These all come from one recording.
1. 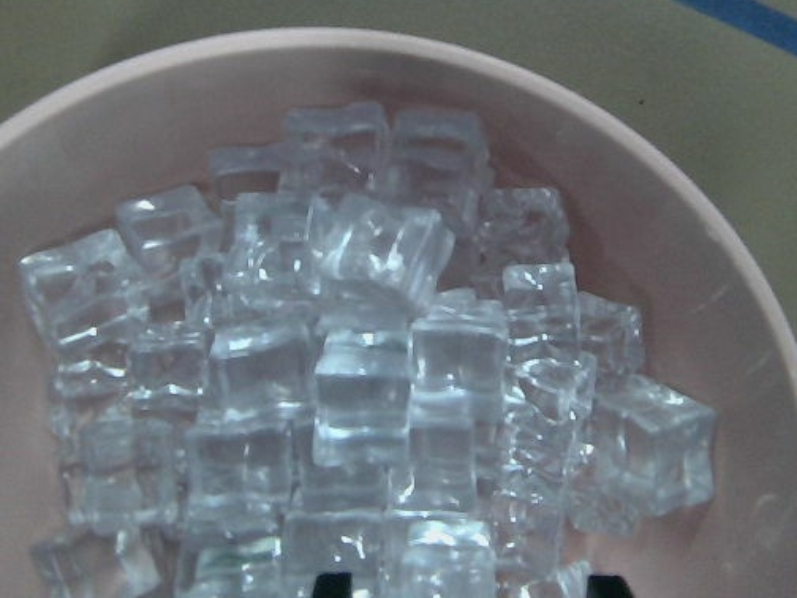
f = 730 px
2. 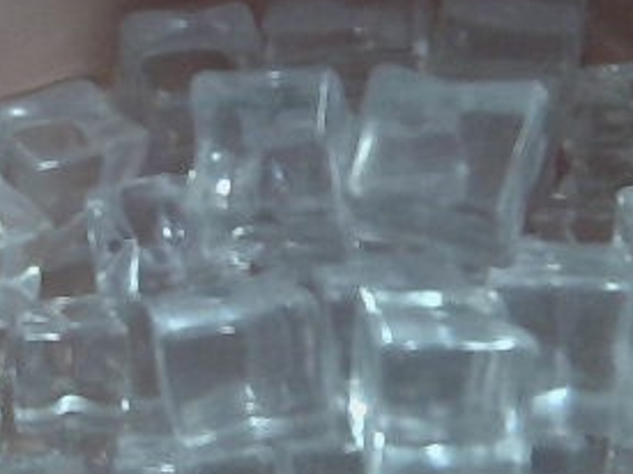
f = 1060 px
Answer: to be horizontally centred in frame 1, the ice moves right.
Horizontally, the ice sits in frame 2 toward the right.
